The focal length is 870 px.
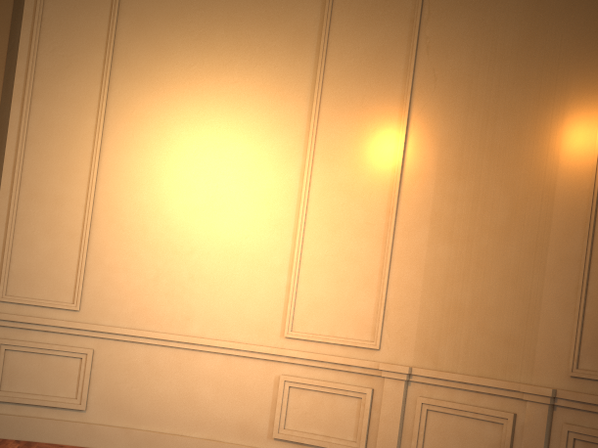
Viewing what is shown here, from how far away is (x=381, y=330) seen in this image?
18.8ft

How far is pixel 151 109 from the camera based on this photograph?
6.40 metres

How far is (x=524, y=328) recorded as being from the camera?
16.8ft

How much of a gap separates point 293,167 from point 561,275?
207 cm

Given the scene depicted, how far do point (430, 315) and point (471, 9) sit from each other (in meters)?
1.99

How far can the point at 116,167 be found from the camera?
20.8ft

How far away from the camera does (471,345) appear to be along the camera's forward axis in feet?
17.6

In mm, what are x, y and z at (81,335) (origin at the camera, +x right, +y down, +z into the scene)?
(-1573, 802, 6191)

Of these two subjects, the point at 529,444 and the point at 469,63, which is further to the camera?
the point at 469,63

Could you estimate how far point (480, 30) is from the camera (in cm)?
573

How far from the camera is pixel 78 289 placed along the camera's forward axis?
6205 mm

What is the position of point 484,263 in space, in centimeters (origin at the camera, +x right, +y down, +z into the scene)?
(115, 25, 540)

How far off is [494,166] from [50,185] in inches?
122

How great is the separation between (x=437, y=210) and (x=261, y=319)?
1.44 metres

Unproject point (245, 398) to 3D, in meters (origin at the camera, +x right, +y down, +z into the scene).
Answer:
(-0.38, 1.24, 6.05)

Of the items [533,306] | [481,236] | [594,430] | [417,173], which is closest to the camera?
[594,430]

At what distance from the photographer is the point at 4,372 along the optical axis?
6064mm

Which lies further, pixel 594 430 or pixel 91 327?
pixel 91 327

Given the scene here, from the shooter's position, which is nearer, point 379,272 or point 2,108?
point 379,272

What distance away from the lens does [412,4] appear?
605 centimetres

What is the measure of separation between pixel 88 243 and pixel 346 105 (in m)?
2.09

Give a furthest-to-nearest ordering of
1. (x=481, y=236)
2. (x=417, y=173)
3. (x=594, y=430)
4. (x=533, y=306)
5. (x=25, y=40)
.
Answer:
1. (x=25, y=40)
2. (x=417, y=173)
3. (x=481, y=236)
4. (x=533, y=306)
5. (x=594, y=430)

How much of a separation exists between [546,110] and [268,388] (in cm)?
259
